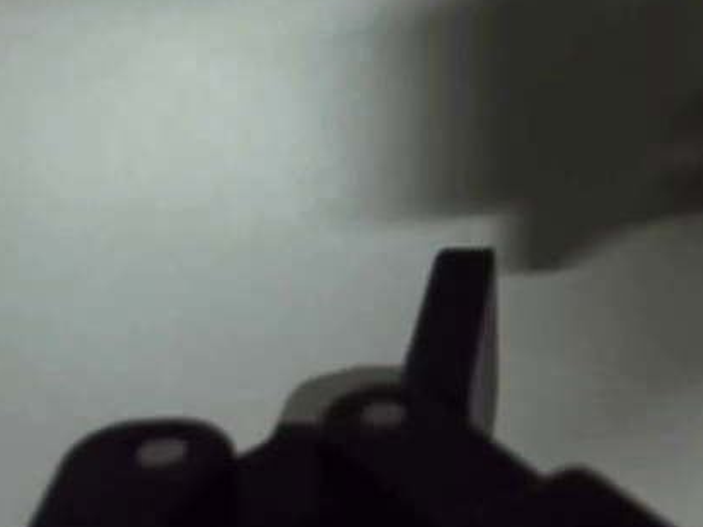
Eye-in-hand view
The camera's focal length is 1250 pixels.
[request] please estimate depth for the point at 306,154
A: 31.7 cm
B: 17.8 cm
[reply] B: 17.8 cm
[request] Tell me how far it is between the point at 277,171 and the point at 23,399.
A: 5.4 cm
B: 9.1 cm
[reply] A: 5.4 cm
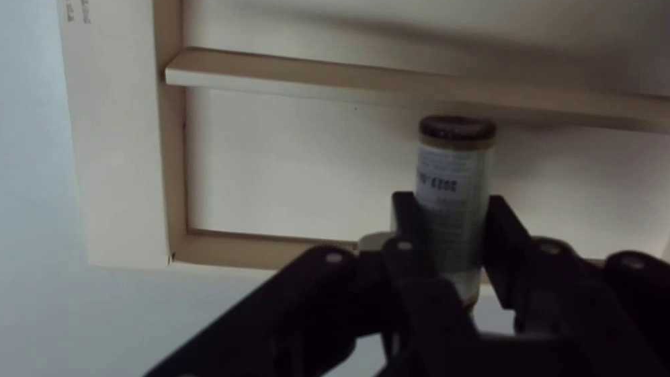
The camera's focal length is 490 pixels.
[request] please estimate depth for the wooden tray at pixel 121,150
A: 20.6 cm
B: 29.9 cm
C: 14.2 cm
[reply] A: 20.6 cm
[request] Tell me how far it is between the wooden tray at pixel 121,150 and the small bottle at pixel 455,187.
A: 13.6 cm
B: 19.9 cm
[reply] A: 13.6 cm
